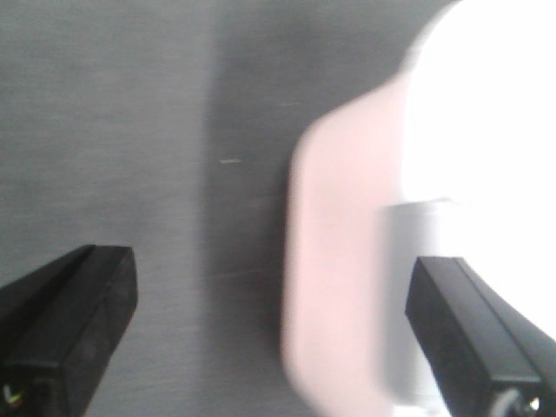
Quick one: depth of the surface at x=82, y=163?

25.3 cm.

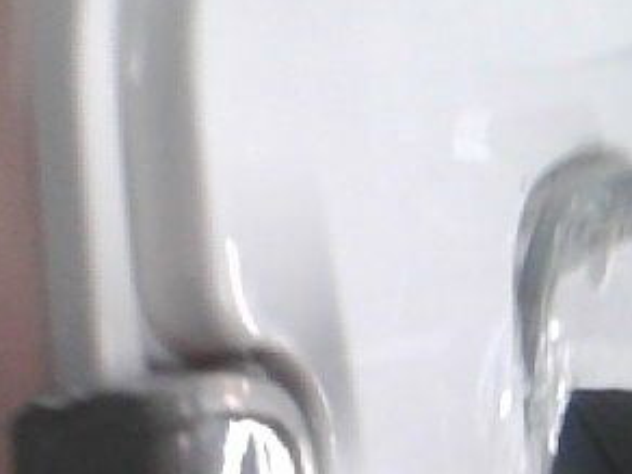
Quick one: depth of the surface at x=143, y=79?

11.5 cm.

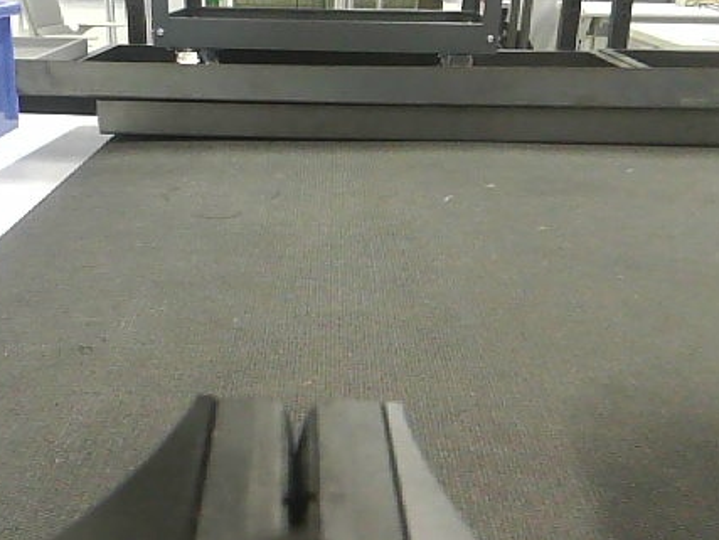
Quick one: depth of the surface at x=46, y=389?

42.2 cm.

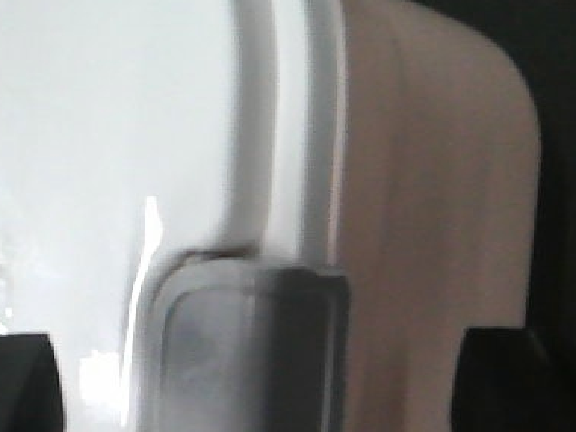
Quick one: depth of the grey latch @ x=244, y=423?

11.2 cm.

